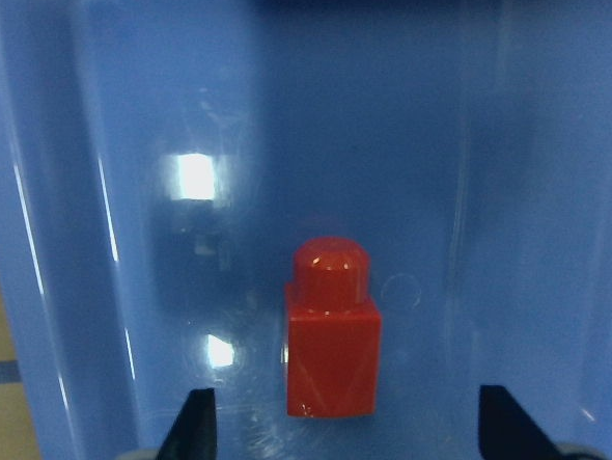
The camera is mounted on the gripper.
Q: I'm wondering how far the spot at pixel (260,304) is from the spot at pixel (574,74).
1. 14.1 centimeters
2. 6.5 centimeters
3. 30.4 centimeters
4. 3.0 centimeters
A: 1
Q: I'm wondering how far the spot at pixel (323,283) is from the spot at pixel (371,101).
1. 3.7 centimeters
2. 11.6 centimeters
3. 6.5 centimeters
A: 3
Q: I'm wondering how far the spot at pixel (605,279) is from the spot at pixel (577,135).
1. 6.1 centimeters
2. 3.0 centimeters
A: 1
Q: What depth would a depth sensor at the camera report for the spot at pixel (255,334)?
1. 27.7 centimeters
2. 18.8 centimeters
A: 2
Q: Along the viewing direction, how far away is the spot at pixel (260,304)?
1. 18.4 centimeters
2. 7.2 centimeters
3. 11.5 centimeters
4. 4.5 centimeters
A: 1
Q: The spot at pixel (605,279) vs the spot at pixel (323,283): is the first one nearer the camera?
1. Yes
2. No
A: 2
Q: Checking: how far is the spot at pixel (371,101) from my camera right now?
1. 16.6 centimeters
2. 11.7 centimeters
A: 1
